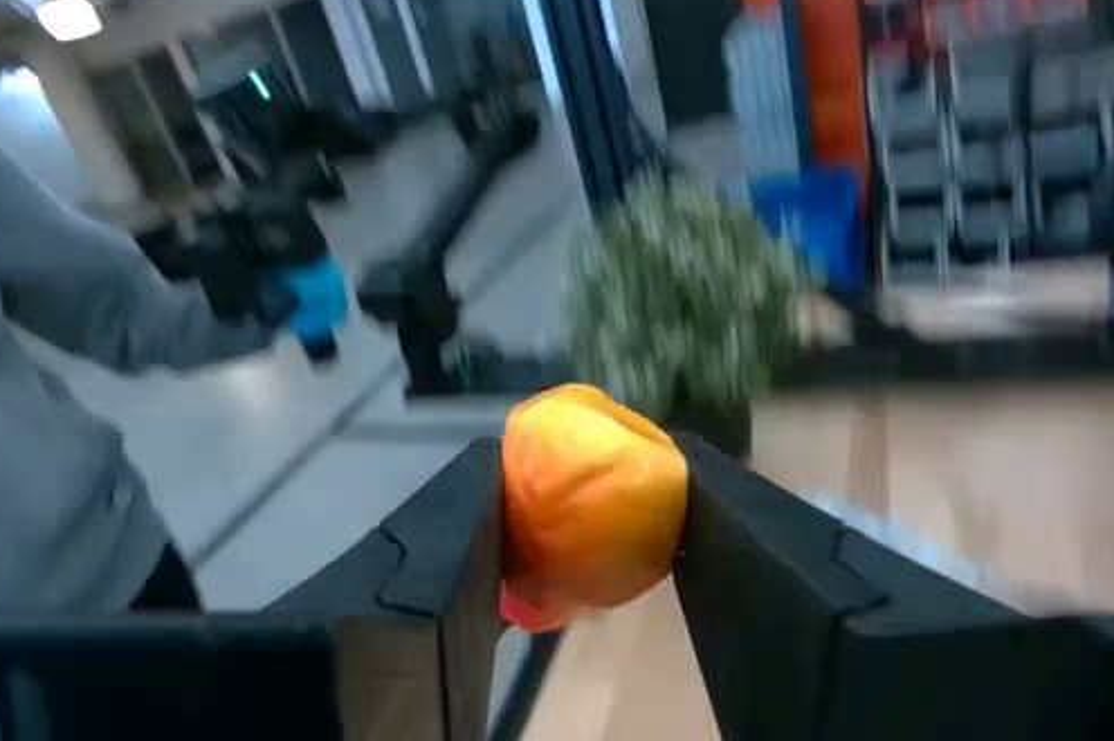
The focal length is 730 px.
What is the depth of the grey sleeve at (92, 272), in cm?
59.5
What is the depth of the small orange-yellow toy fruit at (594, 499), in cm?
9.3
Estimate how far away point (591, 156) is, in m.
0.568
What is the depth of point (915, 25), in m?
1.971
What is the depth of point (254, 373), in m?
3.292
